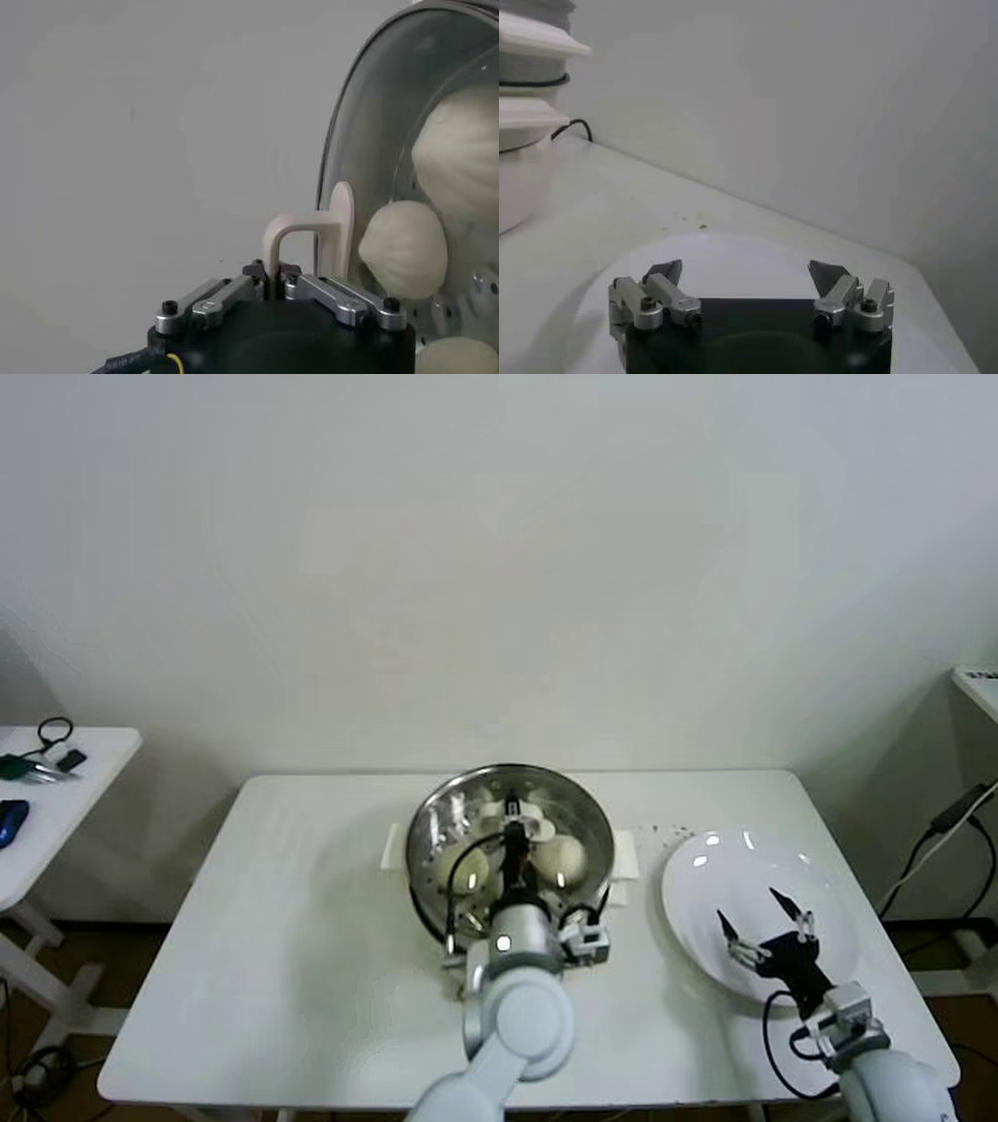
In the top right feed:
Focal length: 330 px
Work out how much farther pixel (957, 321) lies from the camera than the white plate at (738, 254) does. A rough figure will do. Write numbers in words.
seven inches
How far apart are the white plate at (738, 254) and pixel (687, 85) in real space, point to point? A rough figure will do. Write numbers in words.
twelve inches
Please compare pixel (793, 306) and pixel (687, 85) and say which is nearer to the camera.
pixel (793, 306)
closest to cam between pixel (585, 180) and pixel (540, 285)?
pixel (540, 285)
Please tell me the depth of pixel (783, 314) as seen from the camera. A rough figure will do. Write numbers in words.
six inches
